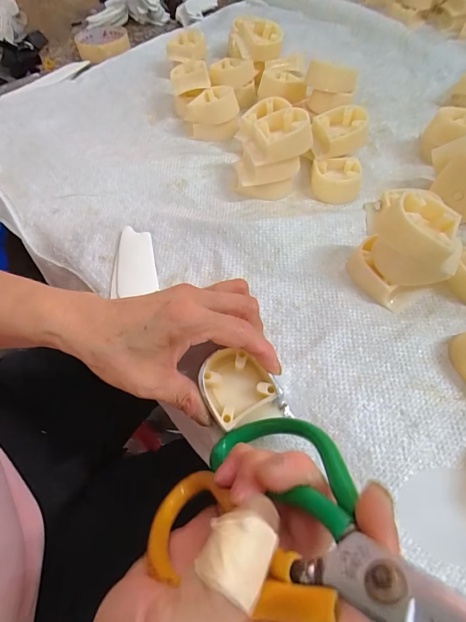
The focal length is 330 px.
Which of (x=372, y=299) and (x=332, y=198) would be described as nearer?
(x=372, y=299)

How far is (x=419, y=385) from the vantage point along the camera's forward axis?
22.4 centimetres

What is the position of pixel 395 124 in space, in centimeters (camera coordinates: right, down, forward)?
(20.1, -23.0, 40.3)

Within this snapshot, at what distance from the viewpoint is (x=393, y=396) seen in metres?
0.220

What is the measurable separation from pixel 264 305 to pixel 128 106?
371mm

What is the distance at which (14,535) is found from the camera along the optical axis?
0.215 metres

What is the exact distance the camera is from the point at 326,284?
0.275 m

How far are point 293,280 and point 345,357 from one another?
0.253 feet

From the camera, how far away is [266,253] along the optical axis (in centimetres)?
29.1

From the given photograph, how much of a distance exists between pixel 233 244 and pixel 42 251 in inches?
7.57

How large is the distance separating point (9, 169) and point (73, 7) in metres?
0.568

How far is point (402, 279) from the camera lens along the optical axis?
249 millimetres

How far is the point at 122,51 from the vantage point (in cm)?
52.6

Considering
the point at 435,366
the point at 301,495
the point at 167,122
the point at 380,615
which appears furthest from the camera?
the point at 167,122

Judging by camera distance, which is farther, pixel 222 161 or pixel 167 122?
pixel 167 122

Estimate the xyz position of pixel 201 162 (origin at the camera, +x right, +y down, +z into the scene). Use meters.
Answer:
(-0.035, -0.166, 0.365)

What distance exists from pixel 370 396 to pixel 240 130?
0.313 m

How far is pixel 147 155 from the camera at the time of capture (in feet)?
1.214

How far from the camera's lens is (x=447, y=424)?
21.1cm

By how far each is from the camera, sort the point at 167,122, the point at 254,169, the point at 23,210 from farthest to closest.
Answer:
1. the point at 167,122
2. the point at 23,210
3. the point at 254,169

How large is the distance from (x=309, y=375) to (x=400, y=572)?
0.137 metres

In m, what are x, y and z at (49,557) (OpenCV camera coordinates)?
(-0.140, 0.188, 0.249)
